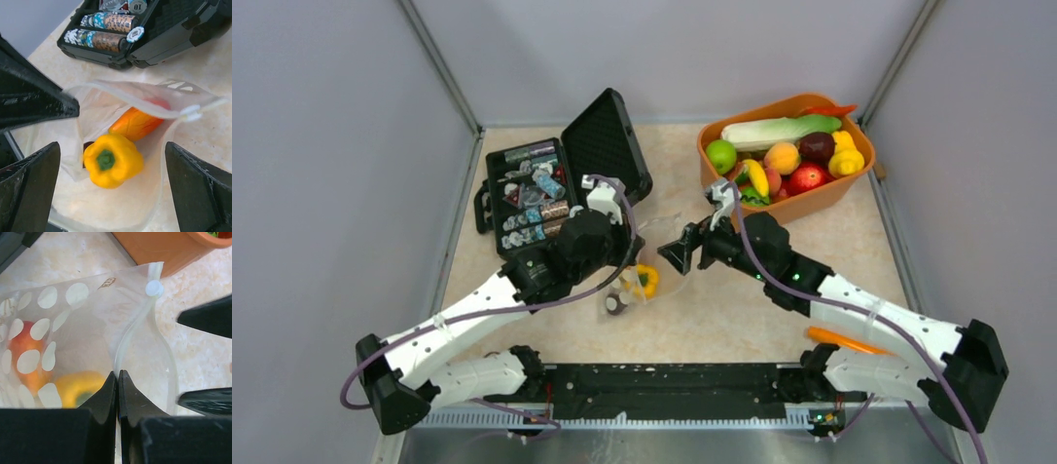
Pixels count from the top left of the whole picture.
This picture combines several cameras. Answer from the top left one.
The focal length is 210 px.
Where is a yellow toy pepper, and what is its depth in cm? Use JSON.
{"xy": [112, 159], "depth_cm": 27.0}
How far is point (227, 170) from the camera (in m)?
0.31
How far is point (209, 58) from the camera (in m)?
0.40
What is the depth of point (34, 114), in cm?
16.7
